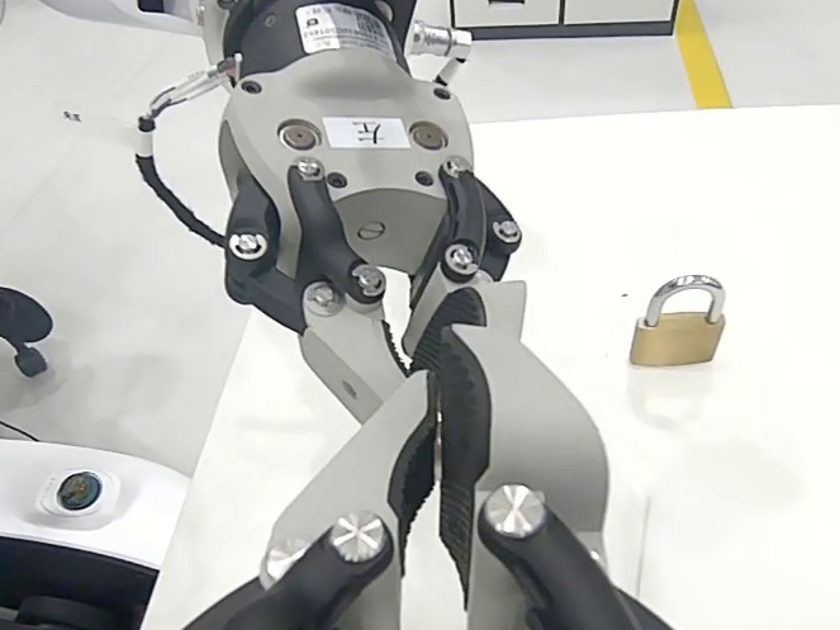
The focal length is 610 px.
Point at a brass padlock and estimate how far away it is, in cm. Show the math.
Pixel: (680, 336)
Endpoints: (639, 321), (725, 321)
Apparent size = 725 - 639 = 86 px
Actual size ≈ 4.3 cm
Distance = focal length * actual size / apparent size = 610 * 4.3 / 86 = 30.5 cm
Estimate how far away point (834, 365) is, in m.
0.320
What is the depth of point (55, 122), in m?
2.199
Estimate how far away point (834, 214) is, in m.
0.390
